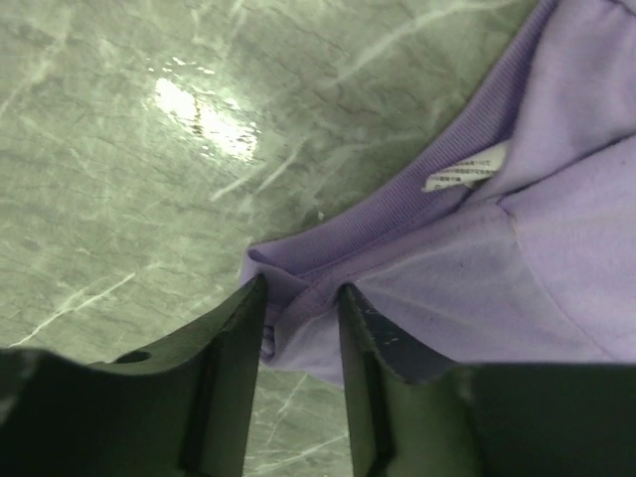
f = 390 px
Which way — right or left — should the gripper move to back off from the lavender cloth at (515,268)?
left
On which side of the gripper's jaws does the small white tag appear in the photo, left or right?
right
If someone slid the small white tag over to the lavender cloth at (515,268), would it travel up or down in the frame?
down
